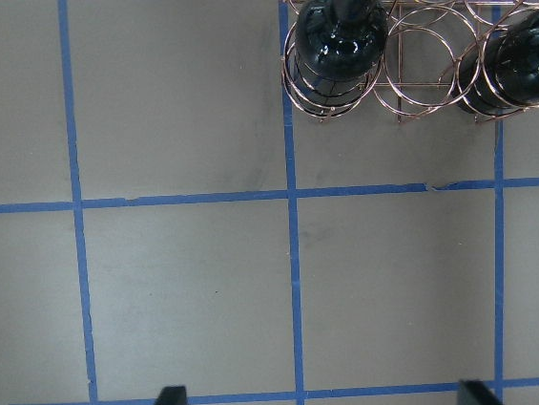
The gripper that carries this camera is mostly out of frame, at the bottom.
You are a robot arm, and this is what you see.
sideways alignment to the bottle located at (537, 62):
179 mm to the right
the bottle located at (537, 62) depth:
336 mm
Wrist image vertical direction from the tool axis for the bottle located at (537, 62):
up
